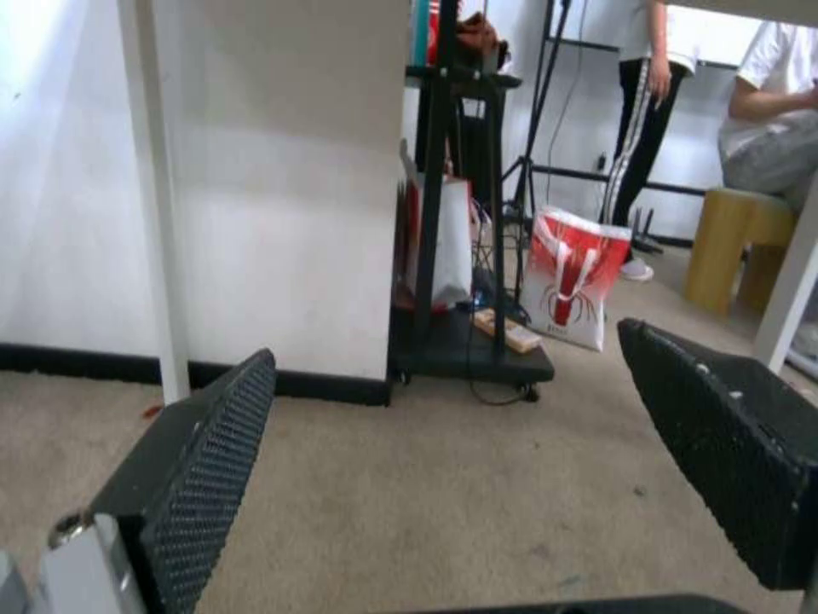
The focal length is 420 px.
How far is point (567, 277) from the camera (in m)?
1.310
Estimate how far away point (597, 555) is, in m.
0.687
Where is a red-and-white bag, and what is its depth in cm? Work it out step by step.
Pixel: (578, 254)
Opposite edges: (527, 267), (609, 288)
Size in the image = sqrt((609 - 527)^2 + (288 - 267)^2) = 85 px
True size: about 25.5 cm
Depth = focal length * true size / size in the image = 420 * 25.5 / 85 = 126.0 cm
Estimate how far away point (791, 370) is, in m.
1.400
